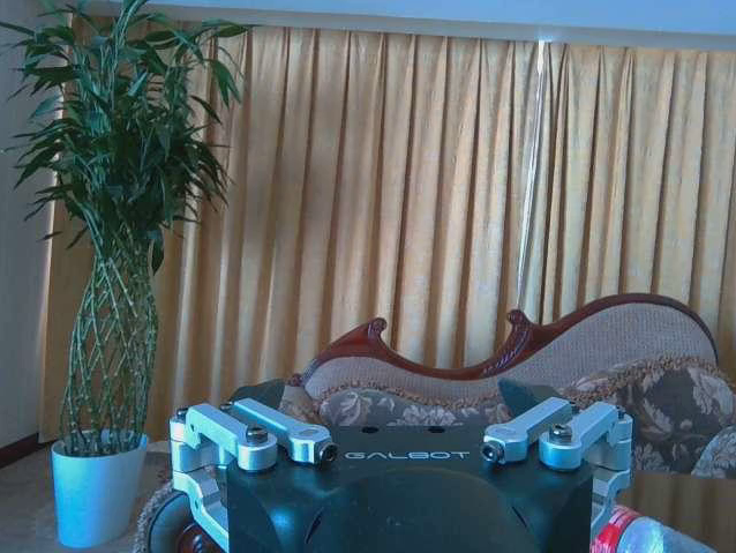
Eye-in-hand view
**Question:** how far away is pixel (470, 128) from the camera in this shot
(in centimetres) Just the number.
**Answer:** 238.3

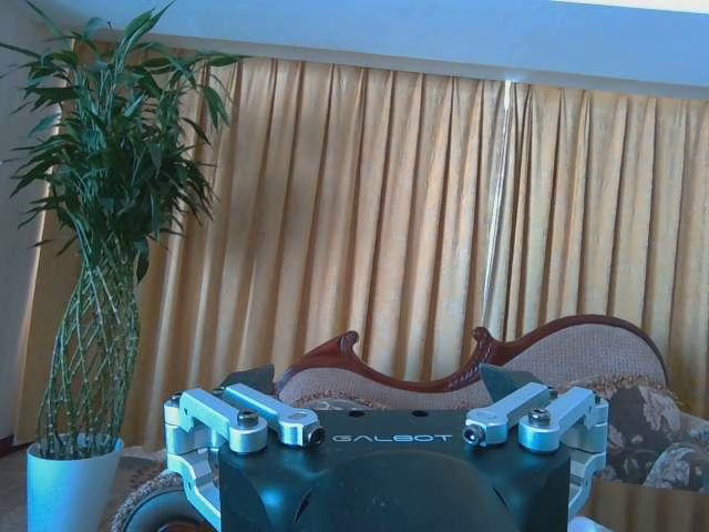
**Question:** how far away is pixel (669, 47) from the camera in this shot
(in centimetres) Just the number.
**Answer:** 190.2

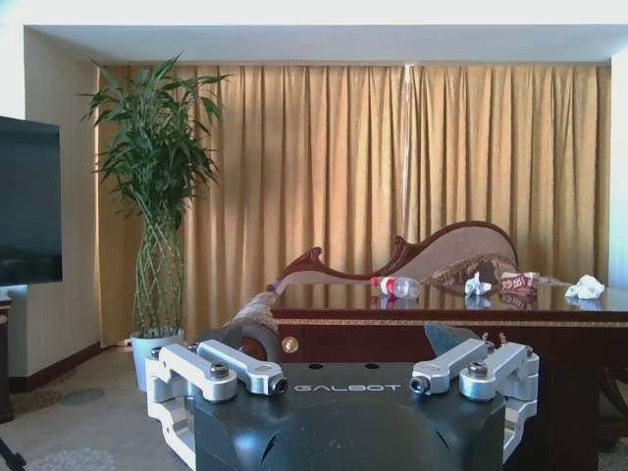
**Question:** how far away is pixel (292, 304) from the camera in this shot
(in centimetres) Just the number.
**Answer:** 108.7

